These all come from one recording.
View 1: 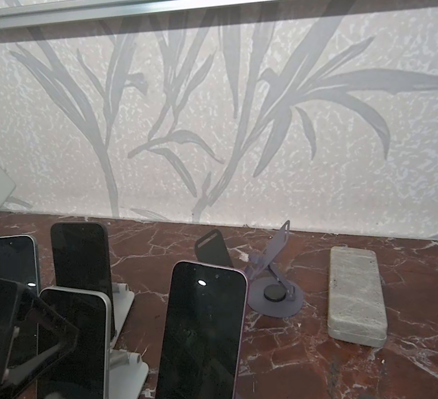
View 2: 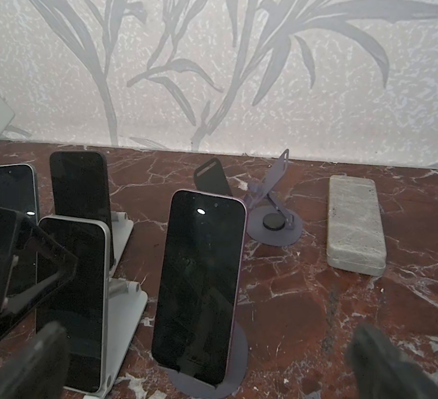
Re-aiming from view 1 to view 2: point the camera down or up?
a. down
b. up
a
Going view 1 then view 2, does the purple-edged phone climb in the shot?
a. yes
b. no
a
